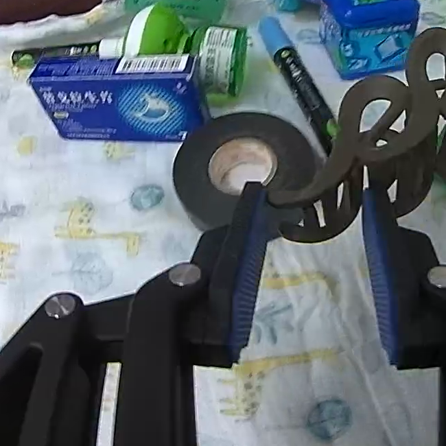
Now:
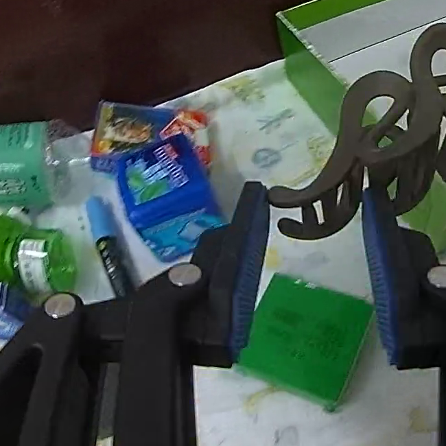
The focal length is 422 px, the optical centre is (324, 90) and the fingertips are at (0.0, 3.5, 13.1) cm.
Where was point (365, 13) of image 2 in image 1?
out of view
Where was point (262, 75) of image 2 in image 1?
out of view
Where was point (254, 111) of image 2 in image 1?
out of view
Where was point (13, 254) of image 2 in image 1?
[191, 42]
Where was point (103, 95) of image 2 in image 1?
out of view
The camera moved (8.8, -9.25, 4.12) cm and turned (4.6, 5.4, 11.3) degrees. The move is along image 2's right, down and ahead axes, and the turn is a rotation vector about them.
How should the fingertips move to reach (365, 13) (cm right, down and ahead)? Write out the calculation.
Match in image 1: out of view, so can't triangulate
Depth ≈ 36.6 cm
Right of the camera = (x − centre x) × depth ÷ focal length = (365 − 324) × 36.6 ÷ 422 = 3.6 cm
Down from the camera = (y − centre y) × depth ÷ focal length = (13 − 90) × 36.6 ÷ 422 = -6.7 cm
Offset = (right, down, depth) − fingertips = (3.6, -6.7, 36.6) − (0.0, 3.5, 13.1) = (3.6, -10.2, 23.5) cm
If I closed now, would that point be between the fingertips? no
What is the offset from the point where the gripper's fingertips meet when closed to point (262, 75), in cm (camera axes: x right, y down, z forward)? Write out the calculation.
Match in image 1: out of view, so can't triangulate
Depth ≈ 34.9 cm
Right of the camera = (x − centre x) × depth ÷ focal length = (262 − 324) × 34.9 ÷ 422 = -5.1 cm
Down from the camera = (y − centre y) × depth ÷ focal length = (75 − 90) × 34.9 ÷ 422 = -1.2 cm
Offset = (right, down, depth) − fingertips = (-5.1, -1.2, 34.9) − (0.0, 3.5, 13.1) = (-5.1, -4.7, 21.8) cm
If I closed now, would that point be between the fingertips? no
